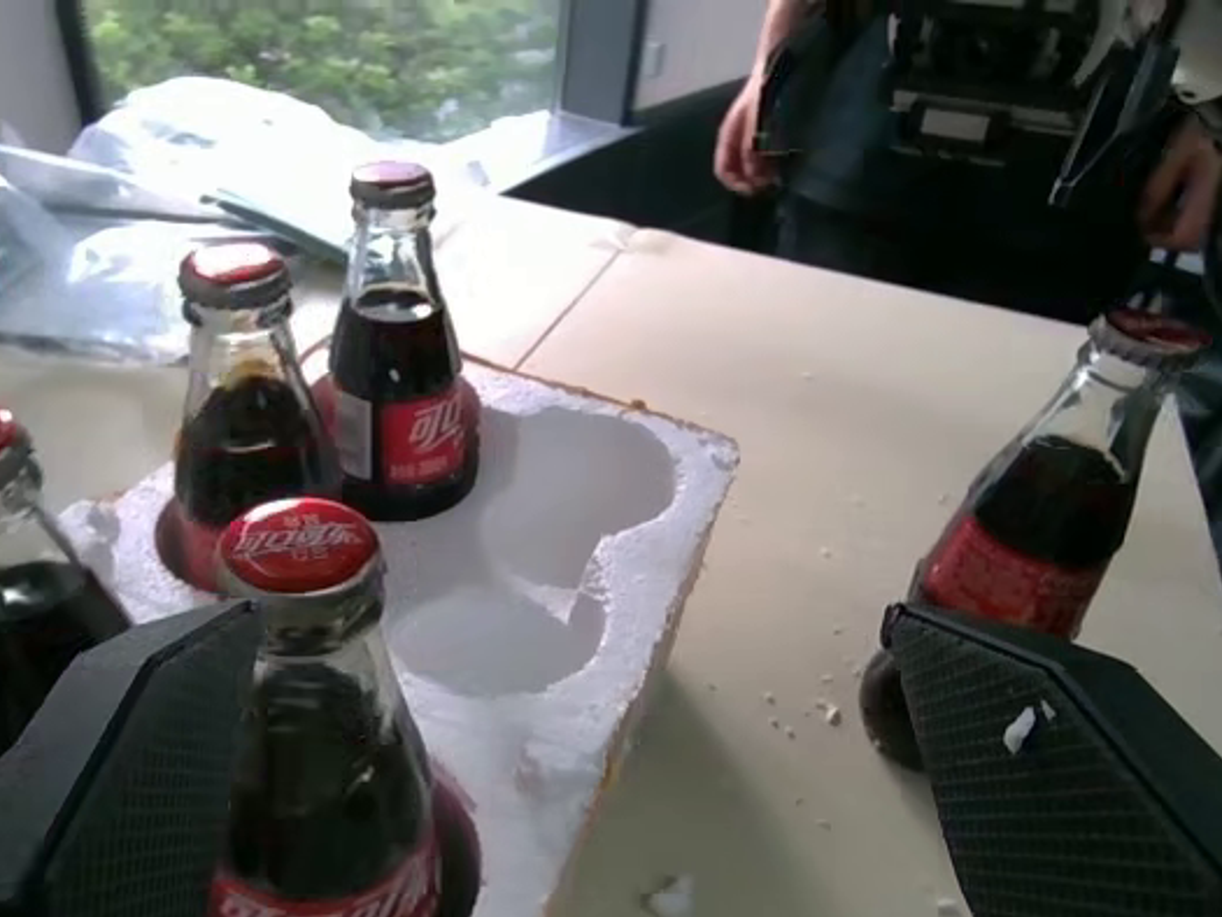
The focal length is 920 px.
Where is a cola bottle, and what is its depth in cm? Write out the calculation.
Pixel: (401, 406)
Opposite edges: (358, 171), (423, 517)
Apparent span = √((423 − 358)² + (517 − 171)²) = 352 px
True span ≈ 11.5 cm
Depth = focal length × true span / apparent span = 920 × 11.5 / 352 = 30.1 cm
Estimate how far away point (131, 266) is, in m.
0.57
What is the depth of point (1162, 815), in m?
0.06
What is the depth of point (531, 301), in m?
0.65
